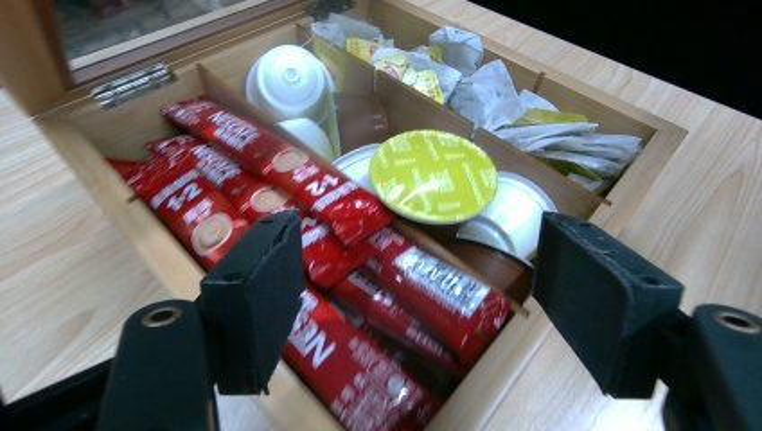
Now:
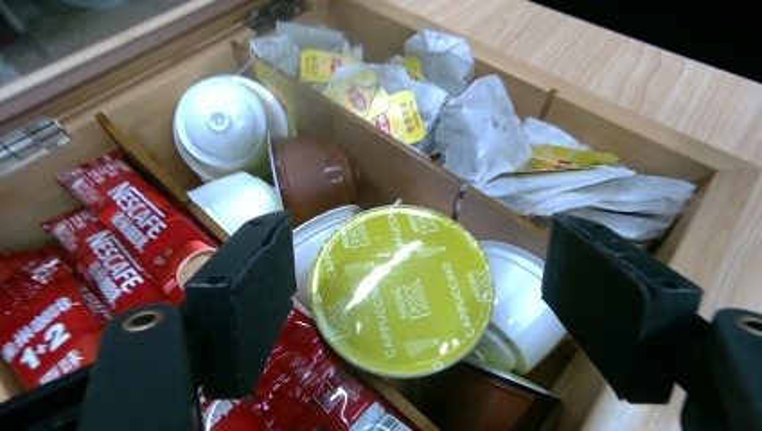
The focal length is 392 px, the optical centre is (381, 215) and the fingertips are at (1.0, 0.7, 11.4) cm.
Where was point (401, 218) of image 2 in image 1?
[433, 137]
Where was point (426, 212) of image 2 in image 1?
[451, 135]
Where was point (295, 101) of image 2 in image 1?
[345, 69]
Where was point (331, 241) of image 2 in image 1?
[384, 147]
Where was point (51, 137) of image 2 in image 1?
[162, 77]
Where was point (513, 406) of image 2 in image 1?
[508, 274]
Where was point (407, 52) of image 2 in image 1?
[430, 43]
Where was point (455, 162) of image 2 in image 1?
[468, 117]
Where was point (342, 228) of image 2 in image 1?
[390, 140]
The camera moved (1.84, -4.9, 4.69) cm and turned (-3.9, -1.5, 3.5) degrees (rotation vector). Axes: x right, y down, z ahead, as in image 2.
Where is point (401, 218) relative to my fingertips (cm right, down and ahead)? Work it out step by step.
In image 1: (433, 137)
Lens distortion: small
Without the rotation = (433, 137) rotated by (3.9, 1.5, -3.5) degrees = (439, 105)
Parallax in y = 105 − 218 = -113 px
Pixels from centre = 105 − 215 = -110 px
Depth = (focal length × move down − pixels from centre × move ahead) / parallax = (392 × (-4.9) − (-110) × 4.69) / (-113) = (-1920.8 − (-515.9)) / (-113) = -1404.9 / (-113) = 12.4 cm
Right of the camera = (x − centre x) × depth / focal length = (401 − 381) × 12.4 / 392 = 0.6 cm
Down from the camera = (y − centre y) × depth / focal length = (218 − 215) × 12.4 / 392 = 0.1 cm
Offset = (right, down, depth) − fingertips = (0.6, 0.1, 12.4) − (1.0, 0.7, 11.4) = (-0.4, -0.6, 1.0) cm
Between the fingers? maybe
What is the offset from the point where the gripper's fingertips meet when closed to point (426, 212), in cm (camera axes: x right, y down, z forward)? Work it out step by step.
In image 1: (451, 135)
Lens distortion: small
Without the rotation = (451, 135) rotated by (3.9, 1.5, -3.5) degrees = (457, 102)
Parallax in y = 102 − 212 = -110 px
Pixels from centre = 102 − 215 = -113 px
Depth = (focal length × move down − pixels from centre × move ahead) / parallax = (392 × (-4.9) − (-113) × 4.69) / (-110) = (-1920.8 − (-529.97)) / (-110) = -1390.83 / (-110) = 12.6 cm
Right of the camera = (x − centre x) × depth / focal length = (426 − 381) × 12.6 / 392 = 1.4 cm
Down from the camera = (y − centre y) × depth / focal length = (212 − 215) × 12.6 / 392 = -0.1 cm
Offset = (right, down, depth) − fingertips = (1.4, -0.1, 12.6) − (1.0, 0.7, 11.4) = (0.4, -0.8, 1.2) cm
Between the fingers? maybe
